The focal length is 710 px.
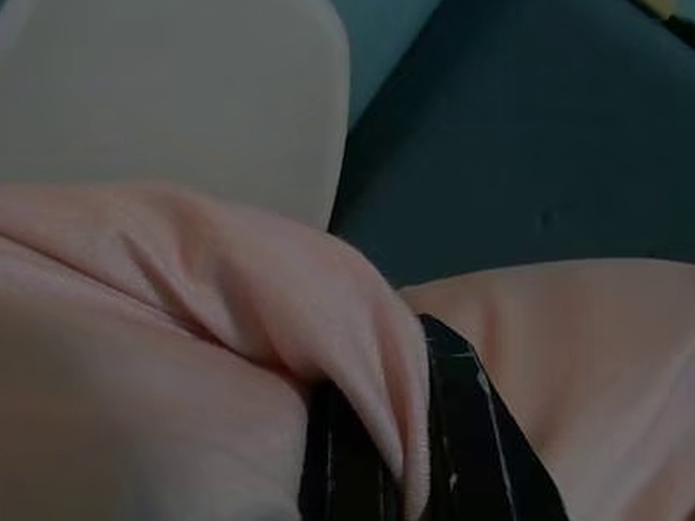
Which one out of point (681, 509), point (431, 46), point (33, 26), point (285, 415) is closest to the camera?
point (285, 415)

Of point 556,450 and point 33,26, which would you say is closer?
point 556,450

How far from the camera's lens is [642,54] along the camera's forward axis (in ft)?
2.487

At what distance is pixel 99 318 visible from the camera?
0.083m

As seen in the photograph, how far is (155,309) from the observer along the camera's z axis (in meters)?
0.087

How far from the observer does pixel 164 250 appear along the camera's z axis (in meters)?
0.090

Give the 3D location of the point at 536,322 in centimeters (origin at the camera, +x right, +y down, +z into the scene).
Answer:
(3.1, 1.0, 11.7)

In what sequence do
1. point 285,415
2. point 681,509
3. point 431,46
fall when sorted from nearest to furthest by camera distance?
point 285,415 < point 681,509 < point 431,46

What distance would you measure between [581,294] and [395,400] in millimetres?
63

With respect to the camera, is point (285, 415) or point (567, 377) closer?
point (285, 415)

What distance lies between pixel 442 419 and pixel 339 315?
0.052ft

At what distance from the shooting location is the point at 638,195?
86.7cm

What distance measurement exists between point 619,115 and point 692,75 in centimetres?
9.1

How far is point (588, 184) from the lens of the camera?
0.831 meters

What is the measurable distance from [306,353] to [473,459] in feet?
0.067

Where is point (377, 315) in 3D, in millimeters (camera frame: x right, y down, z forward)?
(3, 6, 81)

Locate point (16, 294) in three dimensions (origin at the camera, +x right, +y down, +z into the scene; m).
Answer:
(-0.040, 0.004, 0.084)

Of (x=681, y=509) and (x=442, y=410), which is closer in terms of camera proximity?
(x=442, y=410)

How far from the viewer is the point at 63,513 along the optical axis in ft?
0.226

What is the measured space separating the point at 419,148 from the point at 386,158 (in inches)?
1.46

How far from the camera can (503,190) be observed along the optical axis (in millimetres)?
807

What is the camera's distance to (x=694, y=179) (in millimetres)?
882
